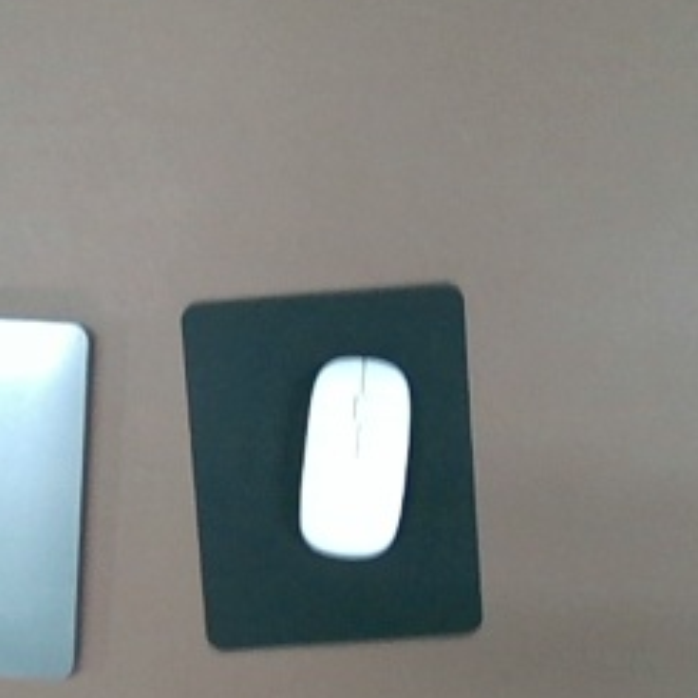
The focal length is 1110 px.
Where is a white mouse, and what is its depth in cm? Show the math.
Location: (354, 457)
Opposite edges: (346, 559), (364, 358)
Apparent size = sqrt((364 - 346)^2 + (559 - 358)^2) = 202 px
True size ≈ 11.6 cm
Depth = focal length * true size / apparent size = 1110 * 11.6 / 202 = 63.7 cm
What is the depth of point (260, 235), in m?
0.643
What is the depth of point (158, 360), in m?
0.650
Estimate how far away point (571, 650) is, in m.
0.657
